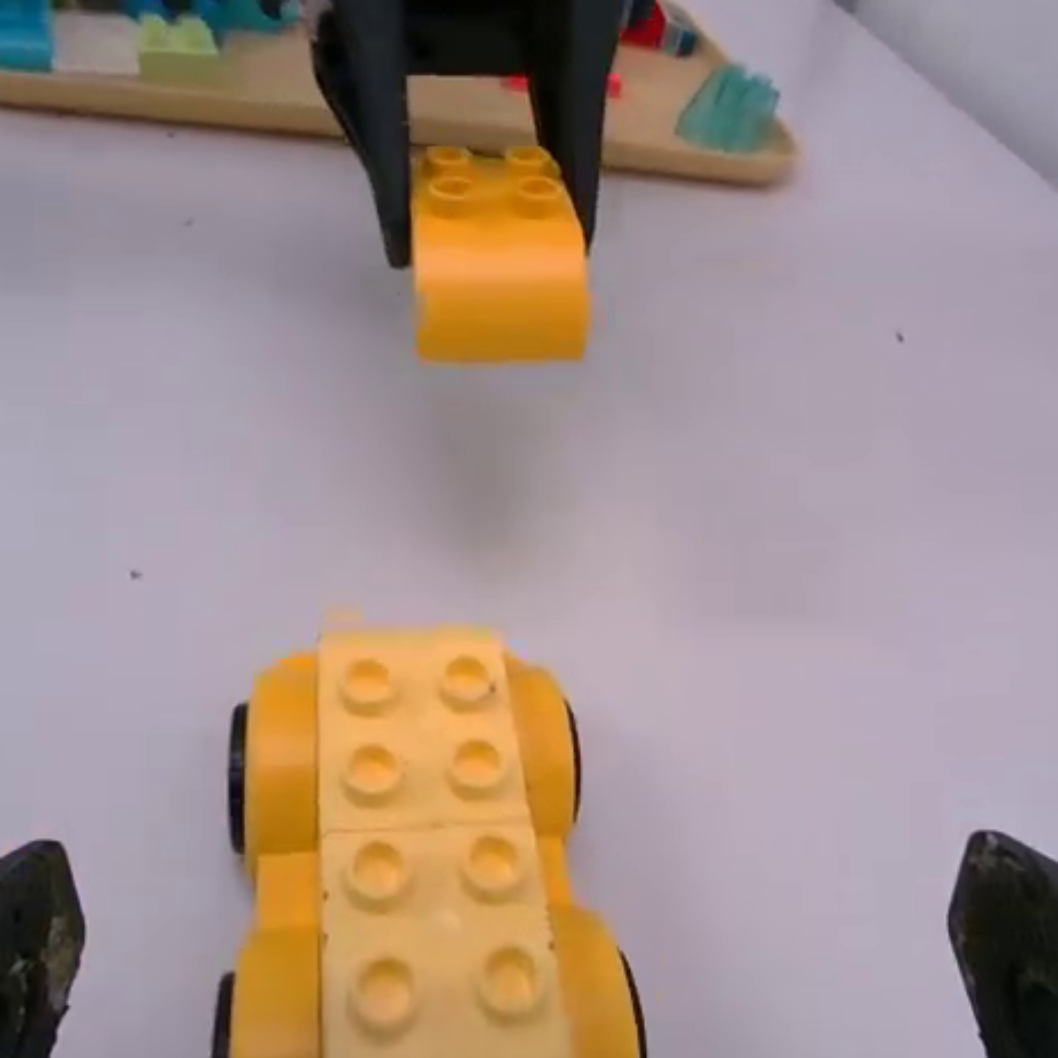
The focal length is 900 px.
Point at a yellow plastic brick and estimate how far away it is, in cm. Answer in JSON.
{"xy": [501, 286], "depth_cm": 16.3}
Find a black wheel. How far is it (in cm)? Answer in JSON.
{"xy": [238, 718], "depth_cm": 15.2}
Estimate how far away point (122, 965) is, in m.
0.148
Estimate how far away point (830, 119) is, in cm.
50.8
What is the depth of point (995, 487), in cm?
28.3
